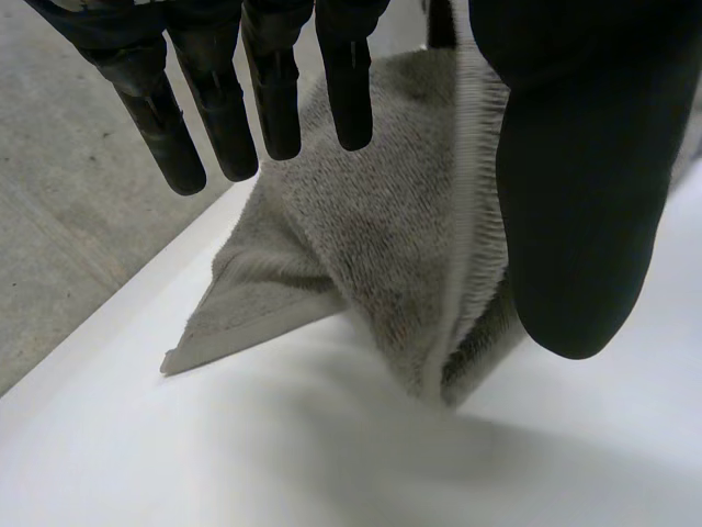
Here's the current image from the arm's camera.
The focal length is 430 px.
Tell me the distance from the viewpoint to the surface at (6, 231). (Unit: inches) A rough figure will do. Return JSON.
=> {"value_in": 20}
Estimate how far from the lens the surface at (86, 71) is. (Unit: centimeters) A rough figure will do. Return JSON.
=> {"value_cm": 58}
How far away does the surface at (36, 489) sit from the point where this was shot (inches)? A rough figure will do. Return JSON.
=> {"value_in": 14}
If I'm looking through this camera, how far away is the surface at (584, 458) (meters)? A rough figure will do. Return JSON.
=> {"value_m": 0.21}
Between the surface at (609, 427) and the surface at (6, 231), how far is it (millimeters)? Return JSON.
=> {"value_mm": 635}
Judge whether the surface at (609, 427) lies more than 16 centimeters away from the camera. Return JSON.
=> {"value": true}
